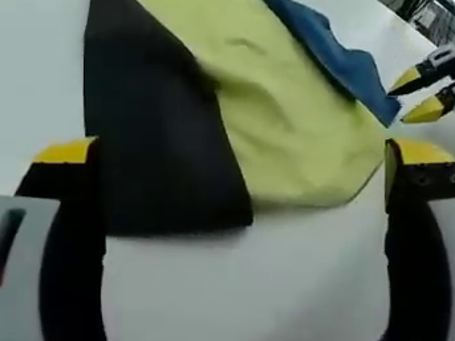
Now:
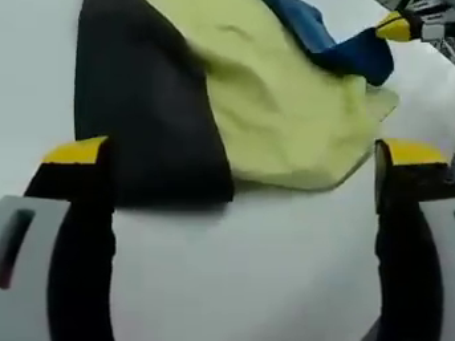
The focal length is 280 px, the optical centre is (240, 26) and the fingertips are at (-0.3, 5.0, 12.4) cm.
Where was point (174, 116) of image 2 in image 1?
[186, 136]
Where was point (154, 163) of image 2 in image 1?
[172, 191]
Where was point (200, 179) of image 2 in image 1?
[220, 206]
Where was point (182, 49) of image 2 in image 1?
[191, 67]
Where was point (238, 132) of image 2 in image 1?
[252, 154]
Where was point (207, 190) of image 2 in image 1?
[227, 215]
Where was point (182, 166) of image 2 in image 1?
[201, 194]
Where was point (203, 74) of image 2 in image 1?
[214, 93]
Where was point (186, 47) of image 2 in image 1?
[195, 64]
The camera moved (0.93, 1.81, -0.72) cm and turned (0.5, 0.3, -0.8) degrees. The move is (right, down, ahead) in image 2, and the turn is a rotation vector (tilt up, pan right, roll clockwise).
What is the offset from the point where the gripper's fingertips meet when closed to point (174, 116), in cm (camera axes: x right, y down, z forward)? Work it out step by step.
Match in image 1: (186, 136)
Lens distortion: too large to triangulate
Depth by eye ≈ 18.7 cm
Right of the camera ≈ -4.7 cm
Down from the camera ≈ 6.4 cm
From the fingertips = (right, down, depth) − fingertips = (-4.7, 6.4, 18.7) − (-0.3, 5.0, 12.4) = (-4.4, 1.4, 6.3) cm
Is that point where the fingertips would close? no
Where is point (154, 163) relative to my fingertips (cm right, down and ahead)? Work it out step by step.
Match in image 1: (172, 191)
Lens distortion: too large to triangulate
Depth by eye ≈ 15.0 cm
Right of the camera ≈ -5.3 cm
Down from the camera ≈ 8.4 cm
From the fingertips = (right, down, depth) − fingertips = (-5.3, 8.4, 15.0) − (-0.3, 5.0, 12.4) = (-5.0, 3.4, 2.6) cm
Is that point where the fingertips would close? no
